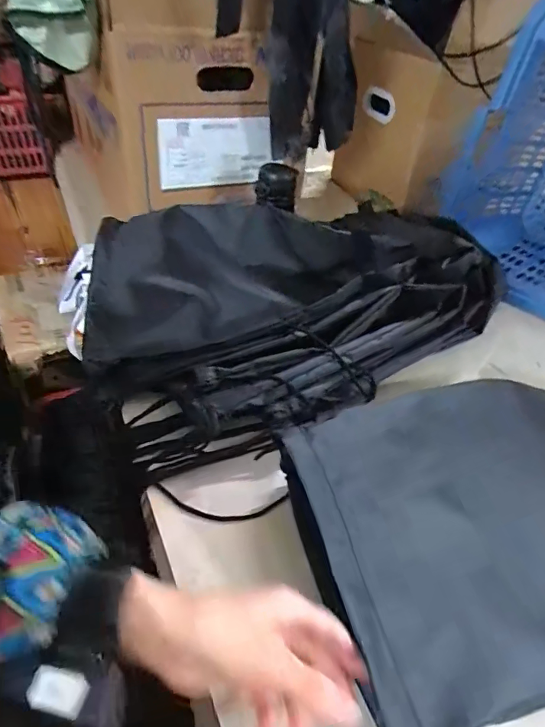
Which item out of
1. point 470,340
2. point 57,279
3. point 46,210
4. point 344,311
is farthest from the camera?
point 46,210

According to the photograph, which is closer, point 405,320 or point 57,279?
point 405,320

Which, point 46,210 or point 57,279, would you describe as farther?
point 46,210

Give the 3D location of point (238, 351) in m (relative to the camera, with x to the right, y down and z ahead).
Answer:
(-0.039, -0.014, 0.518)

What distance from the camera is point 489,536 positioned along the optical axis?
1.309ft

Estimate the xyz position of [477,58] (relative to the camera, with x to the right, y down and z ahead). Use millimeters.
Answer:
(326, -485, 725)

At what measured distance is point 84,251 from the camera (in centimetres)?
74.8

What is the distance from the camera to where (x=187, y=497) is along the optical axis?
1.413ft

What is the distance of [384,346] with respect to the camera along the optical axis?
1.775ft

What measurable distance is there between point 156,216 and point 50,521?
455mm

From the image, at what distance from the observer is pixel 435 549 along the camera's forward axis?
0.375 m

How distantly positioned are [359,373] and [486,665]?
291 mm

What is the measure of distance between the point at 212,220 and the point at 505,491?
48.4 cm

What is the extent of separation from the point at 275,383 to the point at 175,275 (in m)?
0.202

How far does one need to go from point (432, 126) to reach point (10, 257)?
1094mm

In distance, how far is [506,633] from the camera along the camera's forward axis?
0.344m

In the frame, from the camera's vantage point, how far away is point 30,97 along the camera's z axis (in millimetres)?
945

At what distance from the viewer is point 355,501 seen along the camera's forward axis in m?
0.381

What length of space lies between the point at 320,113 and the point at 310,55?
108mm

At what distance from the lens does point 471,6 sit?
0.669m

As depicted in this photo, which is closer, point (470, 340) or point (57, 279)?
point (470, 340)

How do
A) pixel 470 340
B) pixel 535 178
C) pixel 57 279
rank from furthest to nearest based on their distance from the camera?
pixel 57 279 → pixel 535 178 → pixel 470 340

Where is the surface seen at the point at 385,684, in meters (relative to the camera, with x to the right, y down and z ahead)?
(0.076, 0.216, 0.309)
